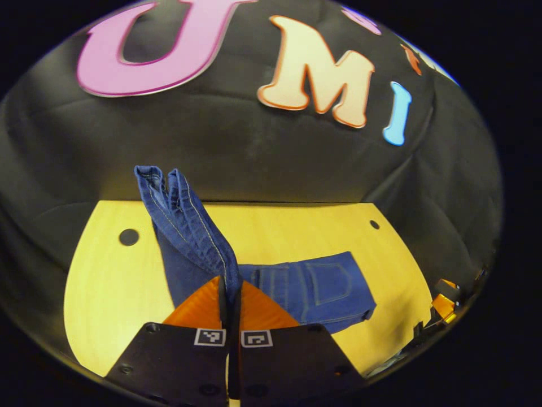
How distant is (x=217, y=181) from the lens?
40.9 centimetres

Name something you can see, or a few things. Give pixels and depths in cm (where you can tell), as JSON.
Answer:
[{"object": "cuffs", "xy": [161, 183]}, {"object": "black cloth wall", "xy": [235, 152], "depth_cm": 35.5}]

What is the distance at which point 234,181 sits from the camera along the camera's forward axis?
0.43 m

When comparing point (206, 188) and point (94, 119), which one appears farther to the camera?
point (206, 188)

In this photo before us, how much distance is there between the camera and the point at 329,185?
0.55m

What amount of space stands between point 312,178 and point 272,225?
7.30 inches

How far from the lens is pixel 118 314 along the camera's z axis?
6.87 inches

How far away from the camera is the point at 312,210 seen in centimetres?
58.3

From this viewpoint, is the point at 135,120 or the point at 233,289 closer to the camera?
the point at 233,289

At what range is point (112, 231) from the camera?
299 mm

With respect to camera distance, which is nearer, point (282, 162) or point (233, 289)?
point (233, 289)

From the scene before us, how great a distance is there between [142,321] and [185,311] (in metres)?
0.26

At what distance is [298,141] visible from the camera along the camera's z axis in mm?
379

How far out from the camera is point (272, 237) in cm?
45.3

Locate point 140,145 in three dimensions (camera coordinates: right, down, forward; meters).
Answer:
(-0.239, -0.130, 0.261)

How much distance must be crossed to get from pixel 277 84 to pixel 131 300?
20.44 inches

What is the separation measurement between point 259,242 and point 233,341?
373 millimetres

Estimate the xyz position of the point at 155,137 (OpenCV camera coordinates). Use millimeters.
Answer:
(-205, -142, 262)
